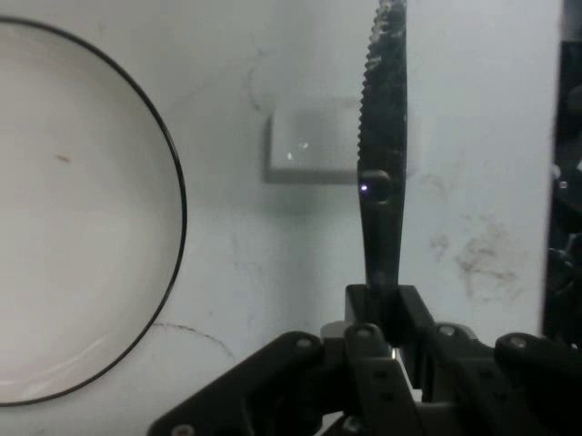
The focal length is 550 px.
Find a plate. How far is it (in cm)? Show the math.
Pixel: (73, 209)
Edges: (93, 46), (93, 380)
Span in pixels = 380 - 46 = 334 px
Physical span ≈ 16.0 cm
Distance = focal length × physical span / span in pixels = 550 × 16.0 / 334 = 26.3 cm
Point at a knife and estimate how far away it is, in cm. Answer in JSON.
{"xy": [383, 118], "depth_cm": 16.7}
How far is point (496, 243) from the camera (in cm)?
27.4
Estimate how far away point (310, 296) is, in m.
0.277
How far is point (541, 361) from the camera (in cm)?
12.7
